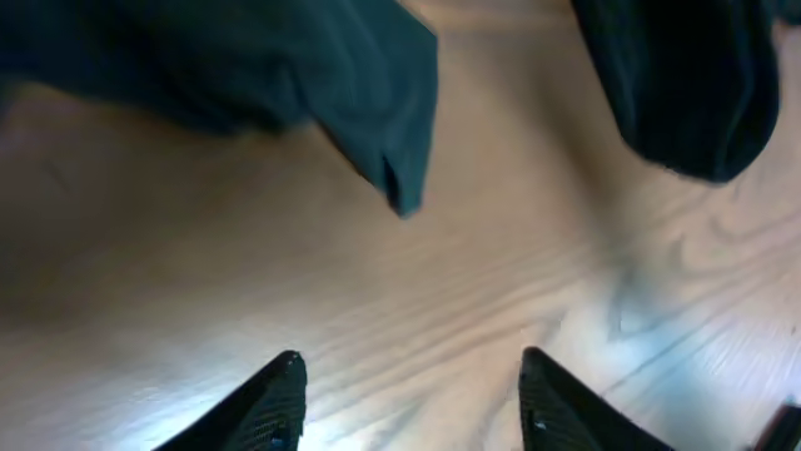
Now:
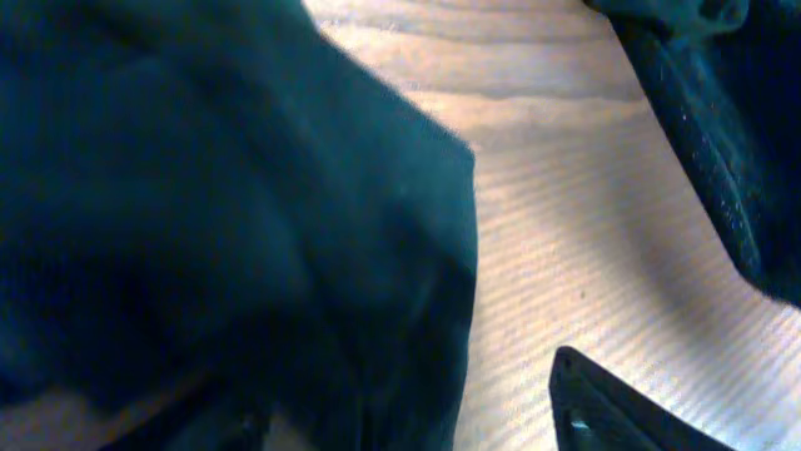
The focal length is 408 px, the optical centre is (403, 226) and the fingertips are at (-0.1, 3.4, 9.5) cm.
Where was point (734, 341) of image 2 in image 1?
[619, 201]
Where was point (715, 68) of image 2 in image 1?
out of view
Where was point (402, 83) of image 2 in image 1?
out of view
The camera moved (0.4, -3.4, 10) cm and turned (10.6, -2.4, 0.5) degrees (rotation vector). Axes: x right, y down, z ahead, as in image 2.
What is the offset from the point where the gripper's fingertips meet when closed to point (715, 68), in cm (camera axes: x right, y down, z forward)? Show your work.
Match in image 1: out of view, so can't triangulate
Estimated depth: about 22.6 cm
Right of the camera: about 17.6 cm
Down from the camera: about -8.9 cm
From the fingertips = (right, down, depth) - fingertips = (17.6, -8.9, 22.6) - (-0.1, 3.4, 9.5) = (17.7, -12.3, 13.1) cm
Between the fingers? no
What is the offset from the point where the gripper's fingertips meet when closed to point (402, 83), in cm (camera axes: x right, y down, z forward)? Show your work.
Match in image 1: out of view, so can't triangulate
Estimated depth: about 14.9 cm
Right of the camera = (x - centre x) * depth / focal length = (402 - 403) * 14.9 / 408 = 0.0 cm
Down from the camera = (y - centre y) * depth / focal length = (83 - 226) * 14.9 / 408 = -5.2 cm
From the fingertips = (right, down, depth) - fingertips = (0.0, -5.2, 14.9) - (-0.1, 3.4, 9.5) = (0.1, -8.6, 5.4) cm
Between the fingers? no
